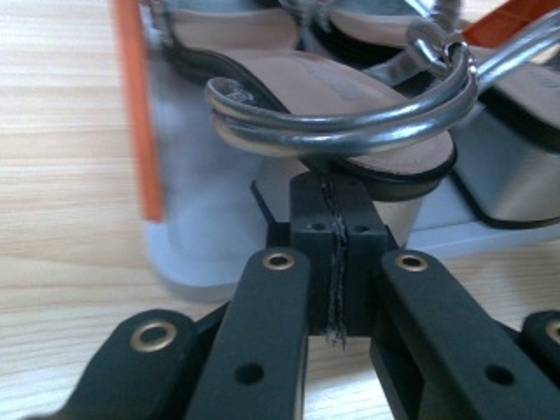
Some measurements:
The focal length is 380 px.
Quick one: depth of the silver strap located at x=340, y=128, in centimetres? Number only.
8.9

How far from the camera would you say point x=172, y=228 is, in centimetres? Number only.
14.5

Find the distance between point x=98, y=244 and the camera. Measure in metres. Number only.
0.148

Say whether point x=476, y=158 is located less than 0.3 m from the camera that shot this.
yes

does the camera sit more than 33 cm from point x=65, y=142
no

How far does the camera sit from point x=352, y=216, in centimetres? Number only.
8.6

